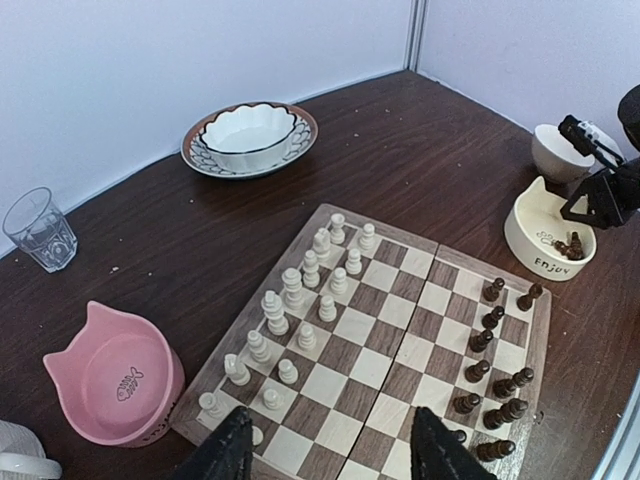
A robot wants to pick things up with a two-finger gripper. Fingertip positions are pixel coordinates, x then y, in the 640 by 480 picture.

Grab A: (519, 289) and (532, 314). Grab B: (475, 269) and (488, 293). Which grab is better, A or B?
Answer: A

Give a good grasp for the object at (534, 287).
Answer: [[513, 282], [540, 320]]

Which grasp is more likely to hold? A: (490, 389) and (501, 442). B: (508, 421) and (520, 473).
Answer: A

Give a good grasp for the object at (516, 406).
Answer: [[469, 416], [531, 412]]

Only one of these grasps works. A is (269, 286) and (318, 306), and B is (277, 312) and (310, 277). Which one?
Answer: A

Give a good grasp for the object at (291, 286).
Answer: [[274, 282], [315, 307]]

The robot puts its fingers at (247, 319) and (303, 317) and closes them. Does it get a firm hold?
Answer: Yes

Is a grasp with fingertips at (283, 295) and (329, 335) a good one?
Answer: No

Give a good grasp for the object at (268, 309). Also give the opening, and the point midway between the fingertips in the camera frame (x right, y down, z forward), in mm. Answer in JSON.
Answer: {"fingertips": [[254, 330], [293, 299]], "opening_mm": 43, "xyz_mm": [-46, 54, 276]}

